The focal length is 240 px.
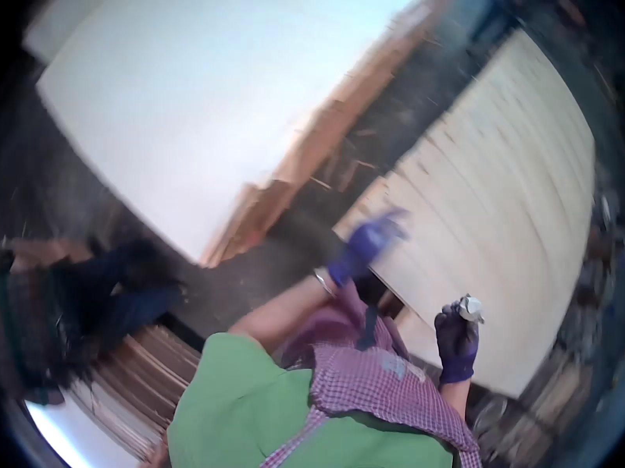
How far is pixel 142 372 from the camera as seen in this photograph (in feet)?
2.322

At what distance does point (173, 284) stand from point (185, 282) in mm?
86

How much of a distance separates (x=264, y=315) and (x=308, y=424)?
23.1cm

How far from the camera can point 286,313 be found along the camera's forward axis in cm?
37.7

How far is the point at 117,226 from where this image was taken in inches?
47.83

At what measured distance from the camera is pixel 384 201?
0.777 meters

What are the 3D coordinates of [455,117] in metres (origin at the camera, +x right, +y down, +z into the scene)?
(0.598, -0.490, 0.790)

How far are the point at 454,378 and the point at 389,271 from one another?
1.627ft

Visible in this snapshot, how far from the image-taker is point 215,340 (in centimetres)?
30.3

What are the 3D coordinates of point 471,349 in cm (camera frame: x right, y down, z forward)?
(27.8, 20.9, 32.1)

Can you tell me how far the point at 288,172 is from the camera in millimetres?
361

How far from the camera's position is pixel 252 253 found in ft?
4.369

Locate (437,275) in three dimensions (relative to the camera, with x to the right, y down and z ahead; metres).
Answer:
(0.444, 0.151, 0.770)

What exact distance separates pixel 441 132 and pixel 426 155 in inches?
5.63

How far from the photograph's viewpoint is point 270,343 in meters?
0.380

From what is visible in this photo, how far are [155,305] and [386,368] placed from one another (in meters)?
1.379

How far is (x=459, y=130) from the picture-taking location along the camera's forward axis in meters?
0.781
